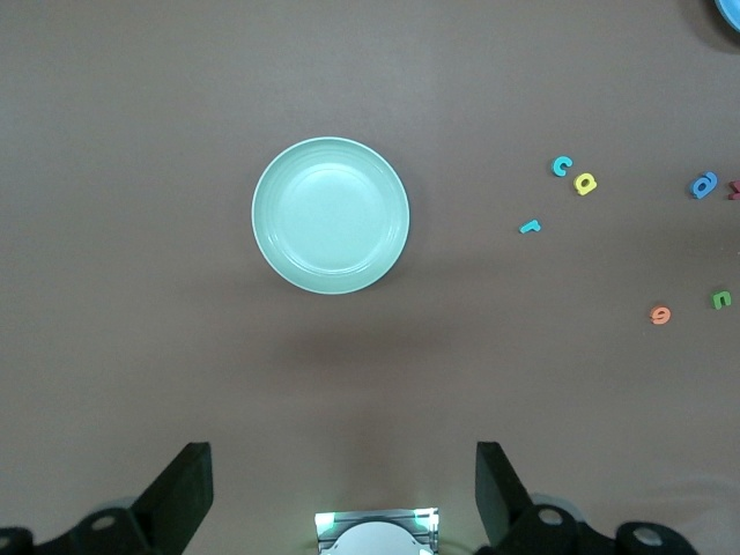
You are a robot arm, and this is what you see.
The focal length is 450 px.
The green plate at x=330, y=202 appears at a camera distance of 58.0 centimeters.
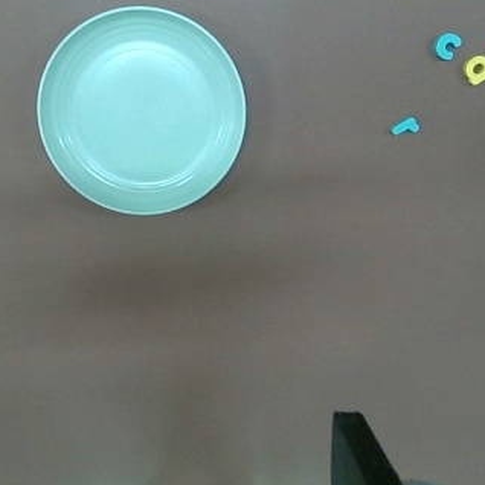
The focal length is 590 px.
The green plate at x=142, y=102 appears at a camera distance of 58.1 centimeters.
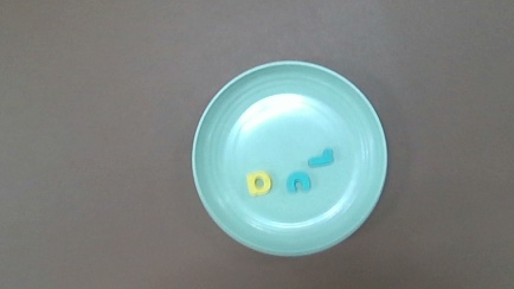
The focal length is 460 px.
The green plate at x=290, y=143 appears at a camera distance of 48.6 centimeters.
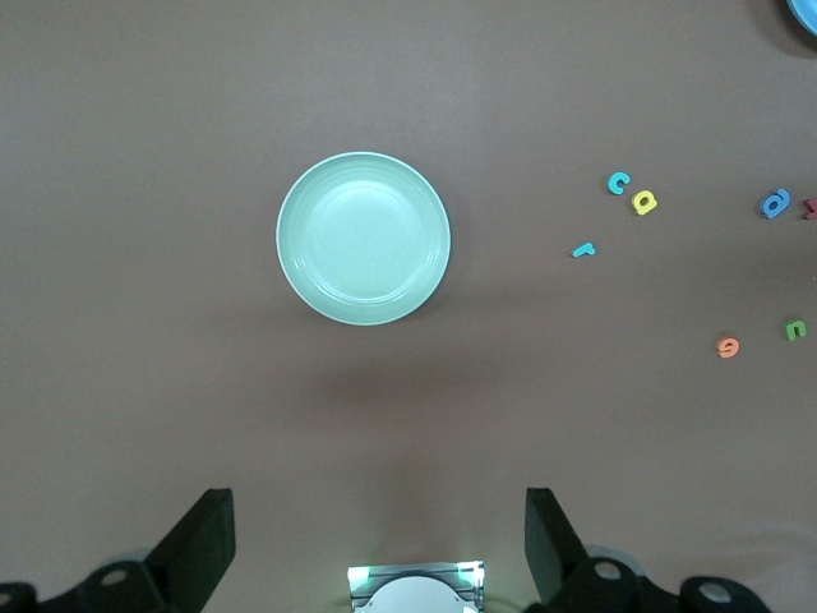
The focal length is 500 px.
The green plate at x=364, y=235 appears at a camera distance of 58.4 centimeters.
